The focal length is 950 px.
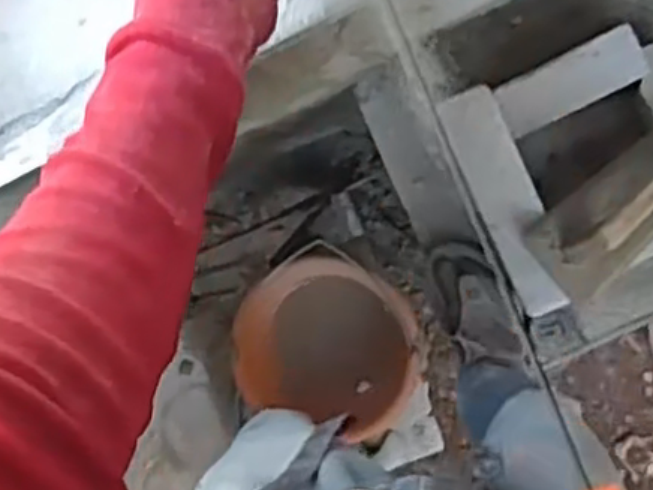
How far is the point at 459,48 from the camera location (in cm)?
133.9

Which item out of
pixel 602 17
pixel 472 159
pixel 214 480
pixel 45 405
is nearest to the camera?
pixel 45 405

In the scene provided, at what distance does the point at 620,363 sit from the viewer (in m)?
2.25

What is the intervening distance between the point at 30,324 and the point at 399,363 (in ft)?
3.12

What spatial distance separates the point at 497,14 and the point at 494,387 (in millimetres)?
508

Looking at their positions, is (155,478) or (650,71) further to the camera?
(155,478)

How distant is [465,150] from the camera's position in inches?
46.92

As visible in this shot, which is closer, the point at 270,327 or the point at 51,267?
the point at 51,267

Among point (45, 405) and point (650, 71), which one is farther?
point (650, 71)

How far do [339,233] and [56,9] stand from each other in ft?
4.39

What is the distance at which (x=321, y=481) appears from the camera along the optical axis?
0.63m

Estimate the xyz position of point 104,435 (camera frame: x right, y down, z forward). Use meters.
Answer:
(-0.080, 0.068, 0.339)

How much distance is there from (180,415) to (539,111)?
2.403 ft

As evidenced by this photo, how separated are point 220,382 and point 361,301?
31.7 centimetres

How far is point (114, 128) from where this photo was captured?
0.38 metres

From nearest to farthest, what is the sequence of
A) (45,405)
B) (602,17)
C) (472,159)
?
(45,405)
(472,159)
(602,17)

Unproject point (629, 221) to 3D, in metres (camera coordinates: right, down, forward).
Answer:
(0.359, -0.028, 1.134)

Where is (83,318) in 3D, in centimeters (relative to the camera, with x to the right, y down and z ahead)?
(-8.7, 2.6, 34.0)

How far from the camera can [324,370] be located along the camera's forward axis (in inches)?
50.15

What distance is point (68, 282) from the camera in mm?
342

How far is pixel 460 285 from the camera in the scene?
132.0 centimetres

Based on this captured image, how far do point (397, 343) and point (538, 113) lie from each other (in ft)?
1.15

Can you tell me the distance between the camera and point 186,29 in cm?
39.2
